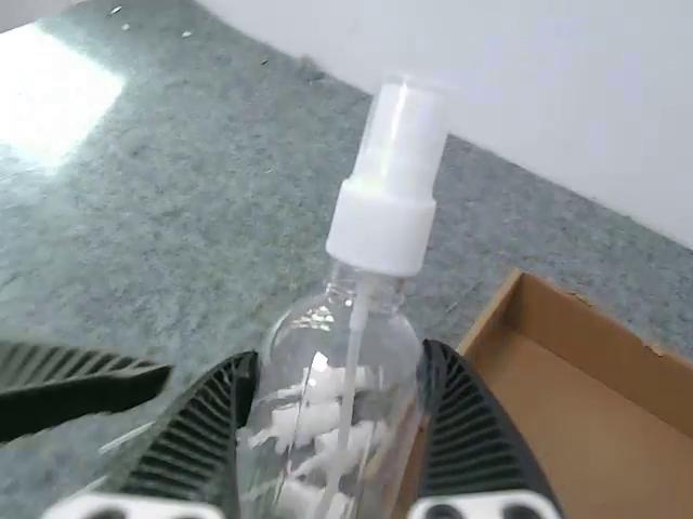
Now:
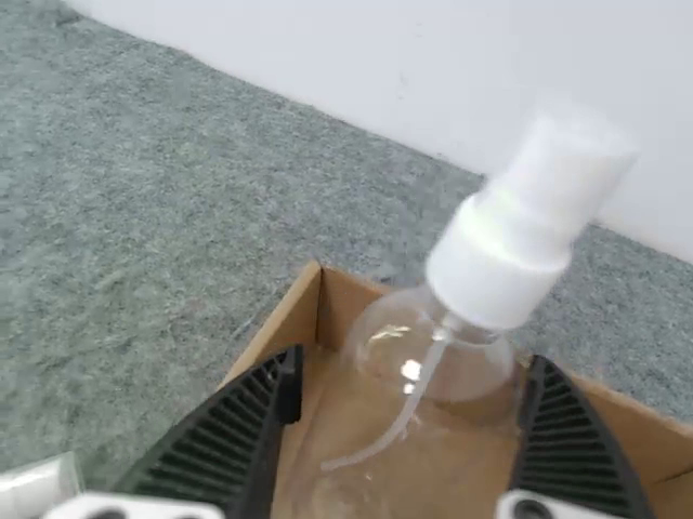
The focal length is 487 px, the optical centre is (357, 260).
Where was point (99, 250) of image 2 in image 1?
hidden
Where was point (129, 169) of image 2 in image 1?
hidden
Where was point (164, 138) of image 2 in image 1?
hidden
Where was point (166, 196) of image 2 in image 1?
hidden
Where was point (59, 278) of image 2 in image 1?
hidden
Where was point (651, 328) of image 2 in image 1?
out of view
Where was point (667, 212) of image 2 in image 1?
out of view
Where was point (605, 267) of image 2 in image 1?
out of view
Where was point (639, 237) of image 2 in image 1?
out of view
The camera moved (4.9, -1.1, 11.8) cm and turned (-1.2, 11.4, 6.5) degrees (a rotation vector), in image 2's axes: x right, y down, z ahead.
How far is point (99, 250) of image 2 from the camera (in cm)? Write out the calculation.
Match in image 1: hidden, so can't triangulate
Estimated depth ≈ 22.9 cm
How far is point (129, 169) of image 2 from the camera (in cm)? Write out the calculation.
Match in image 1: hidden, so can't triangulate
Estimated depth ≈ 26.3 cm
